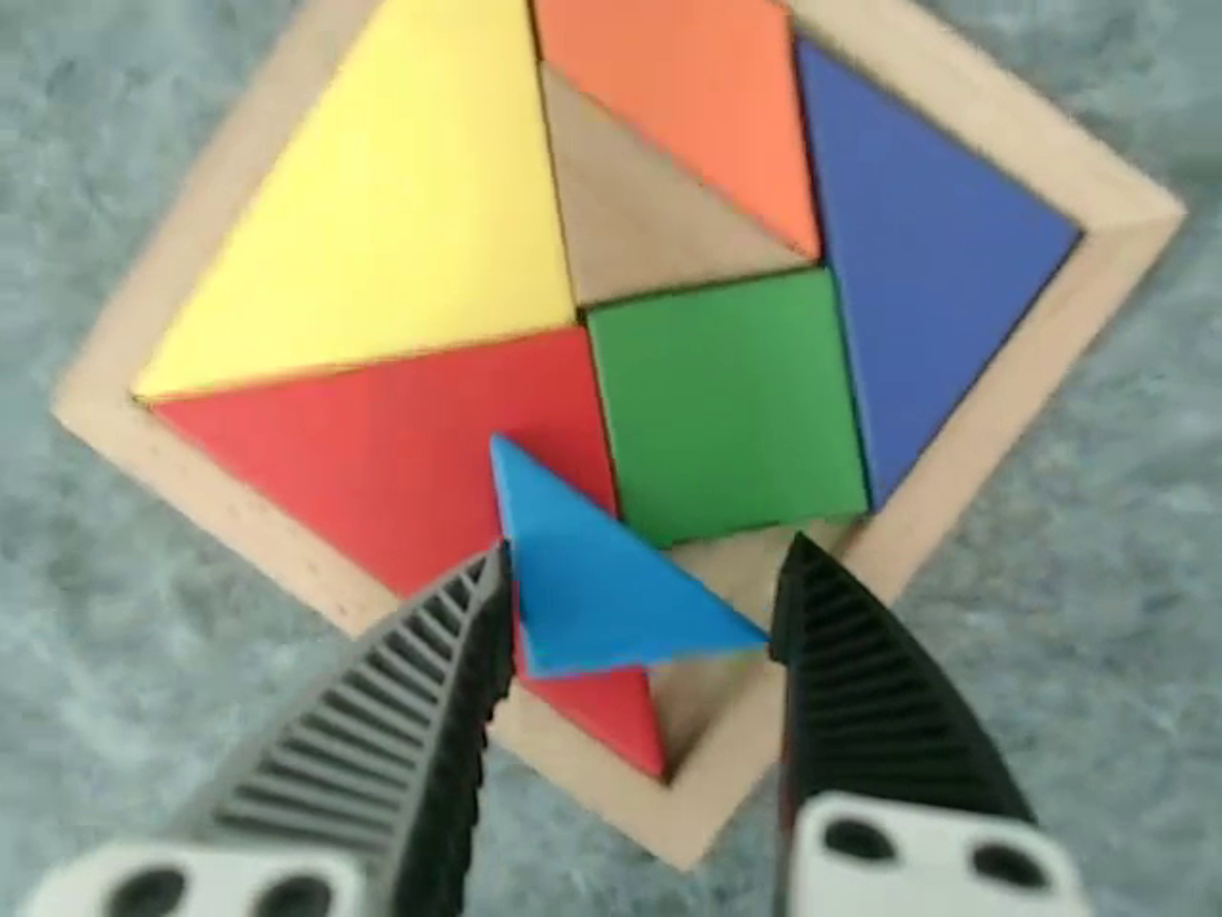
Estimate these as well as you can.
Input: Would pushing the green square to the left, as seen from the camera, move it toward the red triangle seen at x=384, y=461?
Output: yes
Input: Viewing this image upside down (turned, not mirrored), which side of the red triangle seen at x=384, y=461 is the light blue triangle seen at x=594, y=595 on, right or left?
Output: left
Input: If the picture loses rows of pixels from its bottom, does the green square outlast the light blue triangle seen at x=594, y=595?
Output: yes
Input: In a top-to-bottom list of what's in the photo, would the green square be placed ahead of the light blue triangle seen at x=594, y=595?
Output: yes
